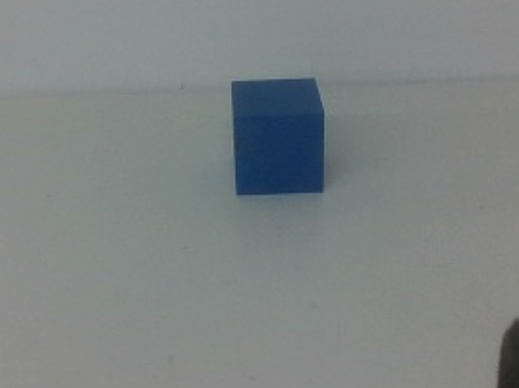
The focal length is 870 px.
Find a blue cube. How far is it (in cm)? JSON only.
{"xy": [278, 109], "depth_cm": 48.6}
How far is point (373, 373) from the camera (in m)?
0.366
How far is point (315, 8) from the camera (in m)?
0.614
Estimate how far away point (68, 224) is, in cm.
48.9
